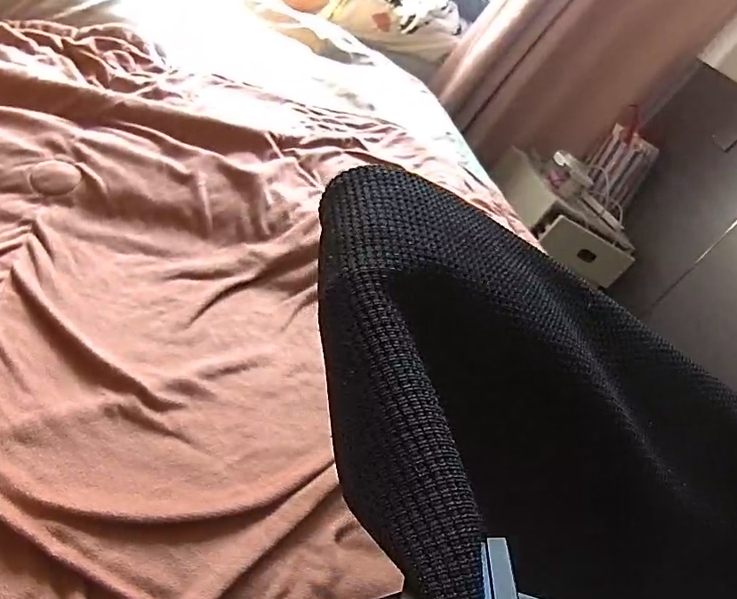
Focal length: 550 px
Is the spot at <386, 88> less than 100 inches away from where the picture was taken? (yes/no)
yes
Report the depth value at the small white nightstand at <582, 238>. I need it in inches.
Close to 64.1 inches.
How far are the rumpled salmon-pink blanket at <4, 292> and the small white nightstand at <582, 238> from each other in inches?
Close to 62.4 inches.
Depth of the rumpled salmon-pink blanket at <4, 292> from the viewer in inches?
It's 15.4 inches away.
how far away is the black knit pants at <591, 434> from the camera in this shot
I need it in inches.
Roughly 5.4 inches from the viewpoint.
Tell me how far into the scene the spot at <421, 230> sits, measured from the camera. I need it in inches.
It's 5.7 inches away.
